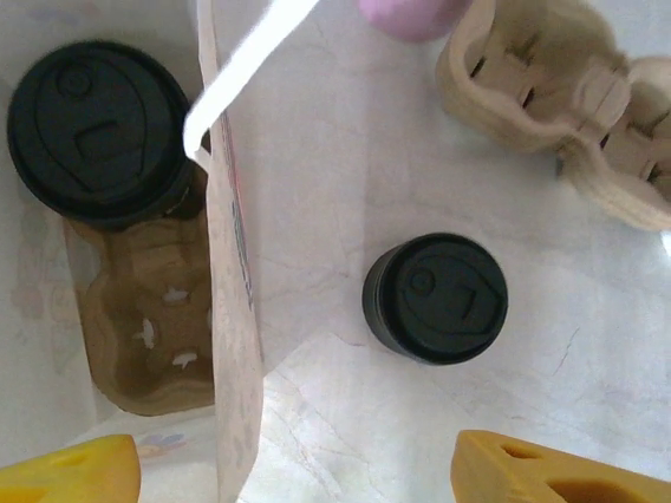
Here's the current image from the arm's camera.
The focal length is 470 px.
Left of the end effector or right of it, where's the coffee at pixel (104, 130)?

left

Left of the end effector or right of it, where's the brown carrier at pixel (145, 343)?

left

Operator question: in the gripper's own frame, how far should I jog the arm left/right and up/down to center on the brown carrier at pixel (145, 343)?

4.1 inches to the left, then 4.3 inches down

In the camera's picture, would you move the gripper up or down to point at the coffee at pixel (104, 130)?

up

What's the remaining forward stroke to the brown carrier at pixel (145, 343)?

about 8.3 inches

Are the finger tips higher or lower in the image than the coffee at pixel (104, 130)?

lower

